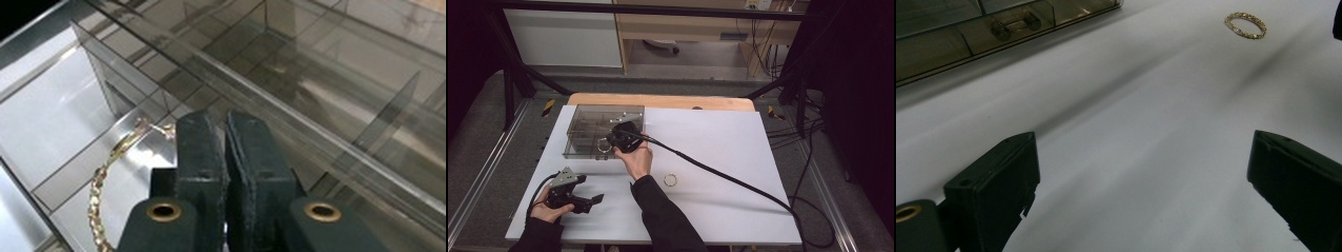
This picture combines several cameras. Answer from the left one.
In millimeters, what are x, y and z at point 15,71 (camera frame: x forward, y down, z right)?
(196, -27, -103)

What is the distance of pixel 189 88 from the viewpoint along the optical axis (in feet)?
0.53

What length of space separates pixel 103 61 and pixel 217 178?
0.15 m

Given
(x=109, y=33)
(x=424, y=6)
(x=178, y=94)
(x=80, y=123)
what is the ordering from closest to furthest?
(x=178, y=94), (x=109, y=33), (x=424, y=6), (x=80, y=123)

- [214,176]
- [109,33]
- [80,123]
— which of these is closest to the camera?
[214,176]

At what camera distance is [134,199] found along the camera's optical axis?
0.24 metres

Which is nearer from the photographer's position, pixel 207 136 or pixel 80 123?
pixel 207 136

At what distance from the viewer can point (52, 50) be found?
20.6 cm

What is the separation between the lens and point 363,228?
7.0cm

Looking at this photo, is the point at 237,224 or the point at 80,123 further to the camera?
the point at 80,123

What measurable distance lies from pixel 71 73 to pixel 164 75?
0.555 ft

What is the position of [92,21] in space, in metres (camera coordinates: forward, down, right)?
(0.195, -0.051, -0.064)

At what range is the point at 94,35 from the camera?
0.20m

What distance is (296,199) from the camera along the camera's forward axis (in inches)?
3.01

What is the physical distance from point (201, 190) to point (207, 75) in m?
0.08

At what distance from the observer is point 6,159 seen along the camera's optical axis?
0.470 feet

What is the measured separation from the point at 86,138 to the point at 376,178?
0.648ft

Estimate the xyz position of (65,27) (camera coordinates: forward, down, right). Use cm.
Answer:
(20.5, -5.0, -8.1)

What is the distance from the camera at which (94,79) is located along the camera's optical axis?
300mm

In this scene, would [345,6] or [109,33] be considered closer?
[109,33]

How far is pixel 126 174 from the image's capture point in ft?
0.81

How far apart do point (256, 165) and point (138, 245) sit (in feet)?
0.10

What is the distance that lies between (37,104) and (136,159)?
0.10 meters
